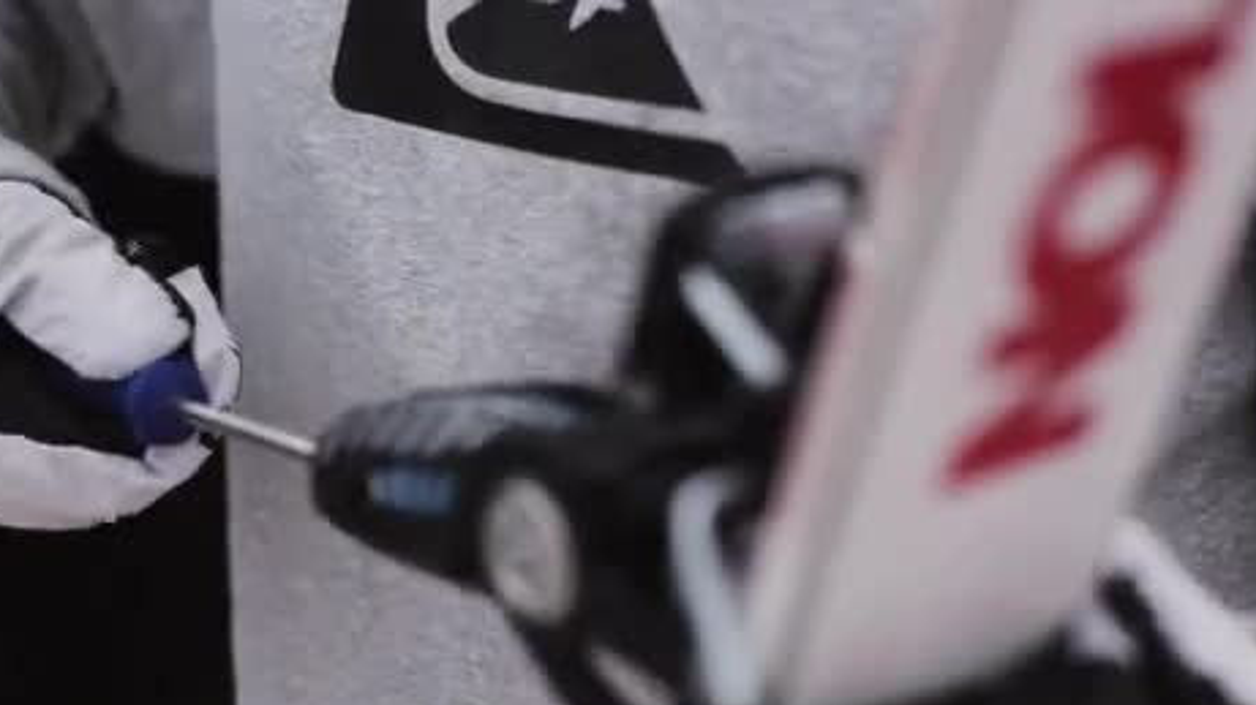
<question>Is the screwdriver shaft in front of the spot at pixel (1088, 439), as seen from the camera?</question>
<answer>No</answer>
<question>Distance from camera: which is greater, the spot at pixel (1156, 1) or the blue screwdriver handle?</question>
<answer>blue screwdriver handle</answer>
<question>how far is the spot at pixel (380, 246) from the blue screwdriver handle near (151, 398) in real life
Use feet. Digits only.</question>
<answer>0.3</answer>
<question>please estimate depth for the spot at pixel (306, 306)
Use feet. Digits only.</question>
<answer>4.4</answer>
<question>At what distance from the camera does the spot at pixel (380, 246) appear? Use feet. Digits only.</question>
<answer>4.2</answer>
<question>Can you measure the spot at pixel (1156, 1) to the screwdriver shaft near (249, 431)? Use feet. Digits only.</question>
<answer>1.6</answer>
